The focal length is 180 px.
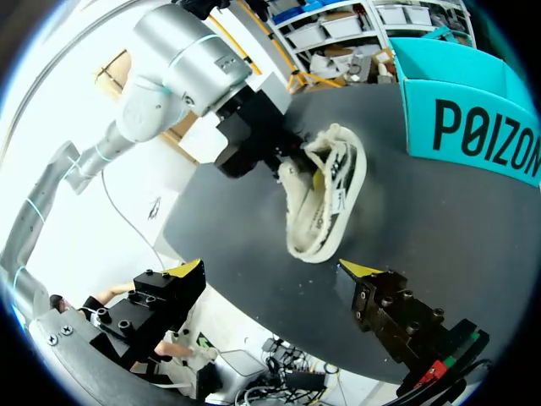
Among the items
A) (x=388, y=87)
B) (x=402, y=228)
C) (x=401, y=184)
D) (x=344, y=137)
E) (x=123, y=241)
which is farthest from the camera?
(x=123, y=241)

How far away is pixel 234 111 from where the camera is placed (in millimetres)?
195

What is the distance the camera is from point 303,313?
0.763 ft

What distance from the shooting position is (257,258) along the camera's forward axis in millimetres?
335

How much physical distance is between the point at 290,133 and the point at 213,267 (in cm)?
33.7

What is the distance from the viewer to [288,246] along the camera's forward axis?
25.8cm

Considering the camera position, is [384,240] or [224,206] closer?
[384,240]

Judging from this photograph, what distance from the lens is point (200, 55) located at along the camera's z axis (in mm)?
136

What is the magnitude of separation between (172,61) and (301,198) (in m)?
0.265

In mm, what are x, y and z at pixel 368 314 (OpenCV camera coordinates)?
(45, 52, 60)

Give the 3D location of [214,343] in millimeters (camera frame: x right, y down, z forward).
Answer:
(-444, 1137, 1023)

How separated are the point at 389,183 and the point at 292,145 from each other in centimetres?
18.3

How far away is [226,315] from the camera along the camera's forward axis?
43.67 inches

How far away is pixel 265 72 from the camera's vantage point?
6.141 ft

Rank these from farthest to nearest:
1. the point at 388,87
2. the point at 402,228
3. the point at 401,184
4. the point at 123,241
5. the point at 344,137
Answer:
the point at 123,241
the point at 388,87
the point at 344,137
the point at 401,184
the point at 402,228

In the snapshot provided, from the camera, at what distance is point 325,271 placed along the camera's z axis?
0.252 m

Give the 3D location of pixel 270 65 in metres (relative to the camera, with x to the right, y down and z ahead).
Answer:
(-0.003, -1.677, 1.768)

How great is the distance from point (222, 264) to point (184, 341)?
5.262 feet

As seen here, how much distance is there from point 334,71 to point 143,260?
3.073m

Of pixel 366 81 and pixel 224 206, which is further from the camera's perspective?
pixel 366 81

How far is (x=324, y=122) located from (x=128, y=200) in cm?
151.5

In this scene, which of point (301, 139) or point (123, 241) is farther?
point (123, 241)

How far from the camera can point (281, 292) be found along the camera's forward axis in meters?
0.273
